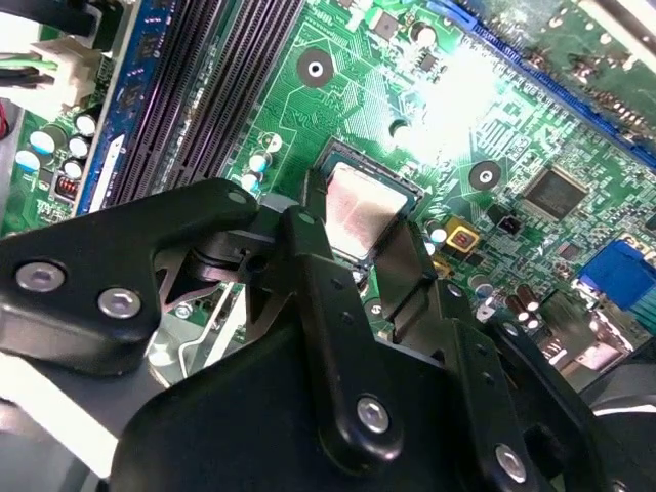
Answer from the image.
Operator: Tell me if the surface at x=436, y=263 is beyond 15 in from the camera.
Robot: no
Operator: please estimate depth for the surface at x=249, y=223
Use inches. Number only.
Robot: 4.3
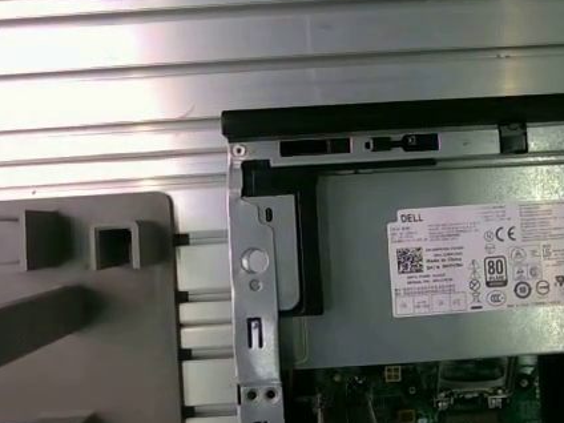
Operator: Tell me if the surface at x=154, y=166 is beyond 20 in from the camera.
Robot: no
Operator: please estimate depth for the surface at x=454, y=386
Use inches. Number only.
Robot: 13.4
